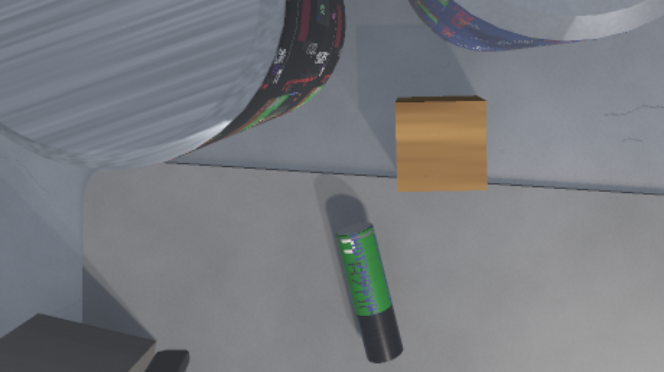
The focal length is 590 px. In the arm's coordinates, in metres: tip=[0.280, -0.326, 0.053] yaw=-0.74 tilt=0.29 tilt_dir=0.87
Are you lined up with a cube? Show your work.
Cube: at (440, 143)
Going straight down, the gripper lands at: (428, 226)
Error right in the image ≈ 0.004 m
Error up in the image ≈ 0.035 m
Image right, in the arm's axes = (cos(yaw), sin(yaw)) = (cos(-0.74), sin(-0.74)) = (0.738, -0.674)
Image up, in the arm's axes = (-sin(yaw), cos(yaw)) = (0.674, 0.738)
Move = error right * image right + error up * image up = 0.004 * (0.738, -0.674) + 0.035 * (0.674, 0.738) = (0.027, 0.023) m
New position = tip + move = (0.280, -0.326) + (0.027, 0.023) = (0.307, -0.303) m
Length of the move = sqrt(0.027^2 + 0.023^2) = 0.035 m
Lined up (within 0.02 m)? 0.035 >= 0.02, so no
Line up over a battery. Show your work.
Battery: at (370, 291)
Going straight down, the gripper lands at: (428, 226)
Error right in the image ≈ -0.021 m
Error up in the image ≈ -0.020 m
Image right, in the arm's axes = (cos(yaw), sin(yaw)) = (cos(-0.74), sin(-0.74)) = (0.738, -0.674)
Image up, in the arm's axes = (-sin(yaw), cos(yaw)) = (0.674, 0.738)
Move = error right * image right + error up * image up = -0.021 * (0.738, -0.674) + (-0.020) * (0.674, 0.738) = (-0.029, -0.001) m
New position = tip + move = (0.280, -0.326) + (-0.029, -0.001) = (0.251, -0.327) m
Length of the move = sqrt((-0.029)^2 + (-0.001)^2) = 0.029 m
Already lined up (within 0.02 m)? 0.029 >= 0.02, so no
